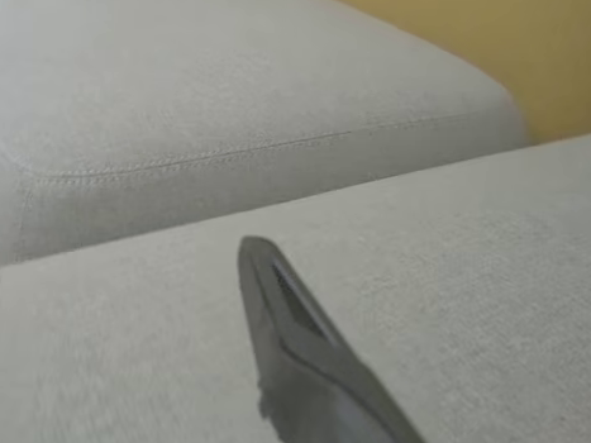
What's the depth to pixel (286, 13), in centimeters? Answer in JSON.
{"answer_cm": 74.9}
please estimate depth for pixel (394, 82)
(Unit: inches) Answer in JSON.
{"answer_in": 24.9}
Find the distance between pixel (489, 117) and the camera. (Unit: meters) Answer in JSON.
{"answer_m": 0.663}
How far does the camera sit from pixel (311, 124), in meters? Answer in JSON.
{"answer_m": 0.558}
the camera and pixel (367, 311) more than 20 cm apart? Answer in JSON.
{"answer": true}
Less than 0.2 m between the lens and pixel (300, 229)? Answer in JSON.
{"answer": false}
